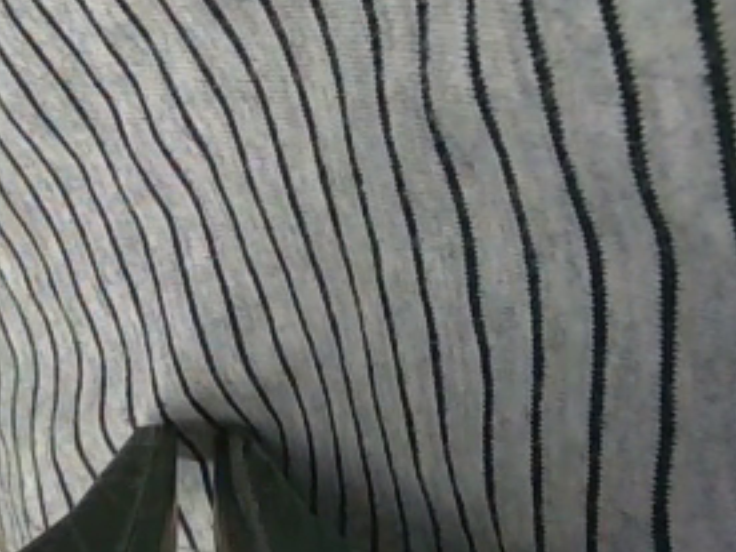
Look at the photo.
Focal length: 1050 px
Q1. How far back from the lens is the point at (702, 412)? Report lengths in centimetres. Roughly is fine. Say it as you would aloud.
A1. eleven centimetres

Q2. Which has the larger depth value, the point at (510, 57) or the point at (348, 249)?
A2. the point at (348, 249)

Q3. Estimate the camera's range to the point at (326, 289). Report lengths in centimetres. Roughly is fine. Say it as you would aloud.
A3. twelve centimetres

Q4. quick q: the point at (732, 529) under 19 centimetres from the cam? True or false?
A4. true

